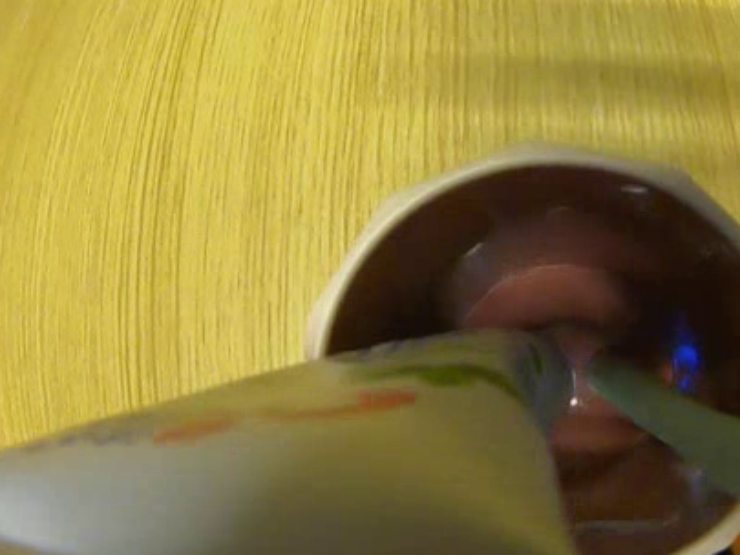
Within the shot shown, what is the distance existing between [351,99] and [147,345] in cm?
16.9

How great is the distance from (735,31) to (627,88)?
70 millimetres

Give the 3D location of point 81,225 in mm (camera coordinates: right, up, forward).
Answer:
(-168, 29, 304)

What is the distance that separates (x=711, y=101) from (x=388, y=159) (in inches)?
5.95

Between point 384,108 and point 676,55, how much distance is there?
140mm

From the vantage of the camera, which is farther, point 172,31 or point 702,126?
point 172,31

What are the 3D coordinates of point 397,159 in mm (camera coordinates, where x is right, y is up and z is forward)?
(11, 59, 255)

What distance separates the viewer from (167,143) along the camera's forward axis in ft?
0.961

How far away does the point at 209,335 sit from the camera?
0.272 m

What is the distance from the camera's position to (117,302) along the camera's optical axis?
290mm

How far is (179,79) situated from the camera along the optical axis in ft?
0.973

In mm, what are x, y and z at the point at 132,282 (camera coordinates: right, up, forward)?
(-126, -4, 288)

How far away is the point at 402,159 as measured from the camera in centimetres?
25.4

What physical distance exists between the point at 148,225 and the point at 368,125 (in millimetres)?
127

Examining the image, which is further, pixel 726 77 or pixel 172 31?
pixel 172 31

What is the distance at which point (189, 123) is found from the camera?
290 millimetres

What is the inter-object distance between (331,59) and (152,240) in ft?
0.442

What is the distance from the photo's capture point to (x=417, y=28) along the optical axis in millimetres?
261

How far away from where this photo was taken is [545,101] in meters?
0.240

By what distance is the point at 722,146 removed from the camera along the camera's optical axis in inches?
8.48
